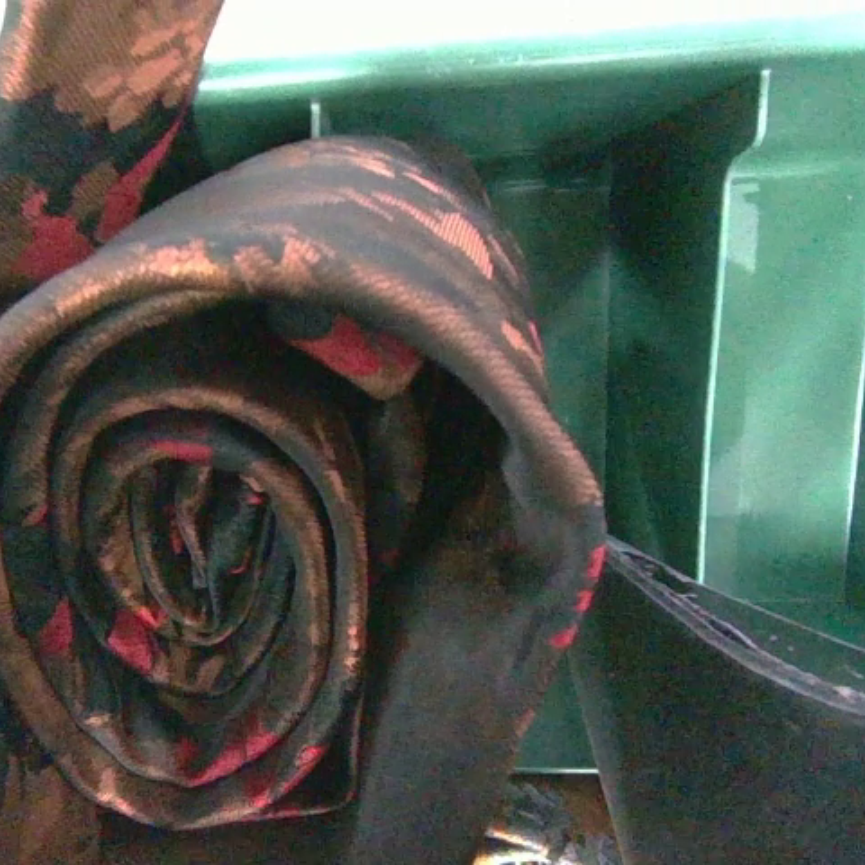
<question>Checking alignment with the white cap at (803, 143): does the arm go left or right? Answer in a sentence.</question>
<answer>I'd need a view that shows the white cap, and this one doesn't.</answer>
